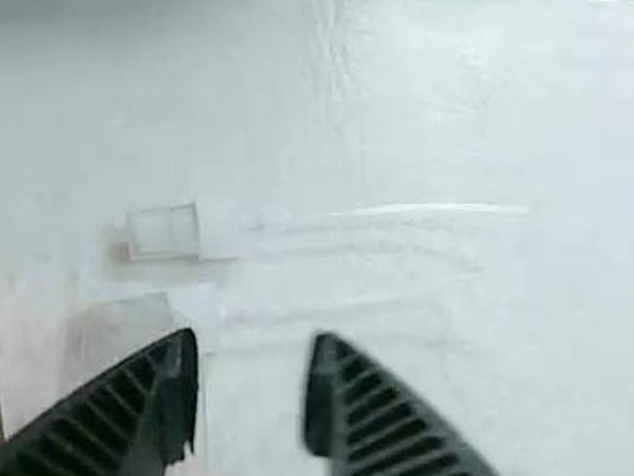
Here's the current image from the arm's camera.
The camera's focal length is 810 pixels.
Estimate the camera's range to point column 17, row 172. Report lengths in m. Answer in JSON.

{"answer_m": 0.313}

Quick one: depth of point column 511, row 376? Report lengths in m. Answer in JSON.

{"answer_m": 0.284}

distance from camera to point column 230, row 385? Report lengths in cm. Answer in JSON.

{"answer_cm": 26.0}

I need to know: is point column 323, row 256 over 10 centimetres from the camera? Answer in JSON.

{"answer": true}

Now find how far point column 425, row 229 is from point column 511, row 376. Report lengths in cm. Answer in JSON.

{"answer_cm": 7.1}

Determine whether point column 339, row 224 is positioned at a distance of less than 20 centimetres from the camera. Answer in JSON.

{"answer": false}

